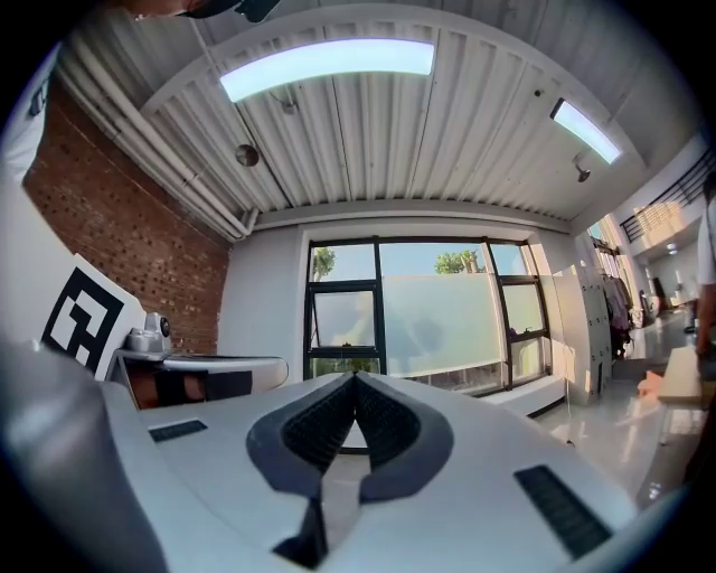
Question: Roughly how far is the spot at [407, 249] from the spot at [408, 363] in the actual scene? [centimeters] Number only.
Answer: 148.1

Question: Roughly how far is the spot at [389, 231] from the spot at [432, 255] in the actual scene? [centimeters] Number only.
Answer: 68.0

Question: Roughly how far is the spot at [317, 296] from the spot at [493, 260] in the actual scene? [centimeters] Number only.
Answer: 252.5

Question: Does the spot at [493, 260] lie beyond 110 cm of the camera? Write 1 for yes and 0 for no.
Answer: 1

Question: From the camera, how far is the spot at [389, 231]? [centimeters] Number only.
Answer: 214.0

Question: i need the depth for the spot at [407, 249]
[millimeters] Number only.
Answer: 2250

